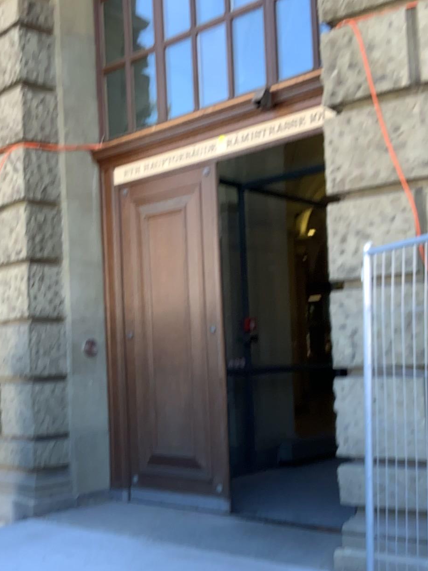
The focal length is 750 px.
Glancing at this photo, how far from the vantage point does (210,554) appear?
15.5 feet

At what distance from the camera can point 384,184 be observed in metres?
4.28

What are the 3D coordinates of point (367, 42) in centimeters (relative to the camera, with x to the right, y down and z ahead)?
(86, -137, 441)

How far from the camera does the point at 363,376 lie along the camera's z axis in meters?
4.06

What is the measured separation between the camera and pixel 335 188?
4.45 m

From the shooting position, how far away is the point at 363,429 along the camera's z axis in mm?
4079

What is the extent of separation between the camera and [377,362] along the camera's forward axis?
406 centimetres

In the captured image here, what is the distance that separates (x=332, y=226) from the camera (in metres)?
4.46

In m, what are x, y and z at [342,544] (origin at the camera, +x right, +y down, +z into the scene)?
(0.77, 1.54, 4.42)

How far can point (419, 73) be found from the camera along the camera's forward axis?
422 centimetres

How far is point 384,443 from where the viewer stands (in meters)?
4.23
